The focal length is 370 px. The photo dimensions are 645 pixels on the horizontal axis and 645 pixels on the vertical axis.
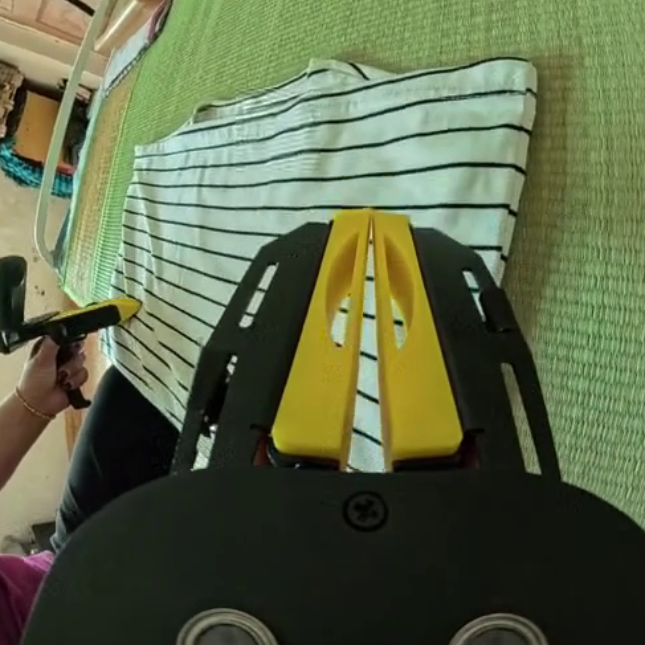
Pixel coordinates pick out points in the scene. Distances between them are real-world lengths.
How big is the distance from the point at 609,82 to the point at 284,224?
0.258 meters

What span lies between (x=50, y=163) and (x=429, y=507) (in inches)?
50.69

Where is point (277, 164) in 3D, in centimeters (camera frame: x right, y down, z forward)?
(-4.3, -13.8, 30.8)

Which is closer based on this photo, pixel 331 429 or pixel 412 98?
pixel 331 429

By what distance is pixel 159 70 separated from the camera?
0.561m

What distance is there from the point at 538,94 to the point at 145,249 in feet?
1.647

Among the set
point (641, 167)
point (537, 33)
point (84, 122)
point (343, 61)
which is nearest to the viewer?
point (641, 167)

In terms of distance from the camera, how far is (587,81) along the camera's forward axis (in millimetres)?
145

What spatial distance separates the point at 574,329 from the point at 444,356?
0.140m

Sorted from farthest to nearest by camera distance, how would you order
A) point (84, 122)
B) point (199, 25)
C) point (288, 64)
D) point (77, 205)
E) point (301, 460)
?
point (84, 122) > point (77, 205) > point (199, 25) > point (288, 64) > point (301, 460)

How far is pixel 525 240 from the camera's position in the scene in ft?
0.600

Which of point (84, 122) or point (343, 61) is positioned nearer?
point (343, 61)

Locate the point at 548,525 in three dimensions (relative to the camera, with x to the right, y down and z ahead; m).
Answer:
(0.033, 0.034, 0.047)

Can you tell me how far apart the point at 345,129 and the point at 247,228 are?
13.4cm

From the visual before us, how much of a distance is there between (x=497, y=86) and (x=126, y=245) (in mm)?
549

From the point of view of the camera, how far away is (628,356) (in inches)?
5.89

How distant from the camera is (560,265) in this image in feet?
0.561

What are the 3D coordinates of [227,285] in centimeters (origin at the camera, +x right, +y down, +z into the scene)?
(-9.2, -3.3, 35.2)

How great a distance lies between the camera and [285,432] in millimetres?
69

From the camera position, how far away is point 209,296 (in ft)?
1.227

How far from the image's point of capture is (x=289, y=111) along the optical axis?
0.955 ft

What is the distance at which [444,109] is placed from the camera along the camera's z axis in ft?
0.632

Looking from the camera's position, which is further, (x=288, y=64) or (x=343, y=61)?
(x=288, y=64)
